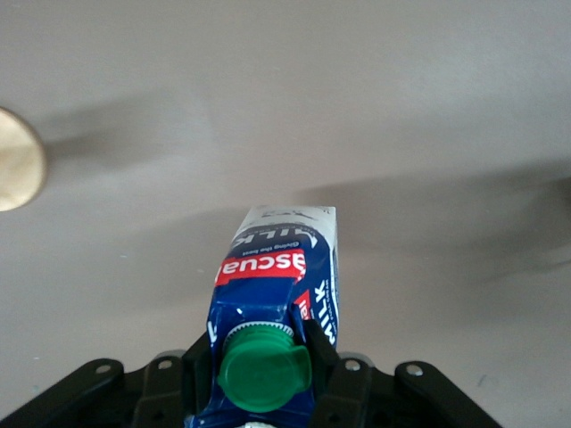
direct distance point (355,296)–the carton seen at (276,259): 12 inches
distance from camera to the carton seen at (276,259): 6 inches
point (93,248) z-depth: 17 inches
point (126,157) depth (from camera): 16 inches
